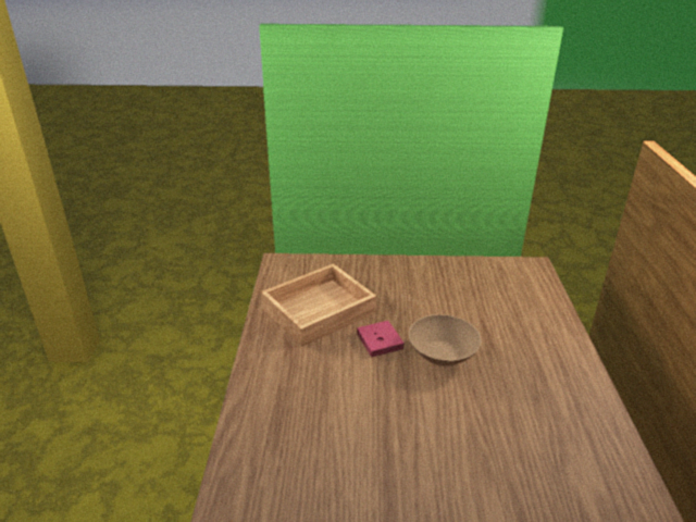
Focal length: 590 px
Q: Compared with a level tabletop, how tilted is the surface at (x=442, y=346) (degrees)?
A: 2 degrees
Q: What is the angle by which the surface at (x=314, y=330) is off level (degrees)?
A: 89 degrees
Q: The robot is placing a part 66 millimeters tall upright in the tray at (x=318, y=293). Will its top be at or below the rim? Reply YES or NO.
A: NO
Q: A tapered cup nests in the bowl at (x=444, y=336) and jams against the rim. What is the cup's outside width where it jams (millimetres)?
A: 115 millimeters
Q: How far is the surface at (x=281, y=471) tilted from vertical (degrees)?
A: 90 degrees
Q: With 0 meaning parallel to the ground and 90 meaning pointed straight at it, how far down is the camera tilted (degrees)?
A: 32 degrees
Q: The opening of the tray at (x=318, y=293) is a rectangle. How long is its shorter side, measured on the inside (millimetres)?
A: 121 millimeters
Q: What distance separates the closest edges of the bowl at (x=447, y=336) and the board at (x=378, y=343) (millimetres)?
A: 21 millimeters
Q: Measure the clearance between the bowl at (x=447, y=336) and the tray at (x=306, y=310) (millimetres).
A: 104 millimeters
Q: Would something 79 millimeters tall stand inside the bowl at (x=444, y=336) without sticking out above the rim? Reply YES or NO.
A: NO
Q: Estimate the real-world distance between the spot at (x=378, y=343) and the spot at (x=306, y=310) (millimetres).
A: 166 millimeters
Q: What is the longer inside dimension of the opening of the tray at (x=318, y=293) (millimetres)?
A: 149 millimeters
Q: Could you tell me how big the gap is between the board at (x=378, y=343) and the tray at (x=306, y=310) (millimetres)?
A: 29 millimeters
